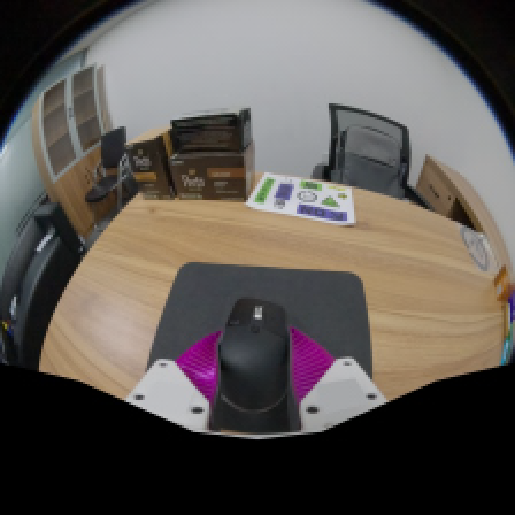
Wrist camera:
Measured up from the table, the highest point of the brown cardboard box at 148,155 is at fifteen centimetres.
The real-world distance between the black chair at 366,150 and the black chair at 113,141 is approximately one hundred ninety-nine centimetres.
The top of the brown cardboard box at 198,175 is ten centimetres above the table.
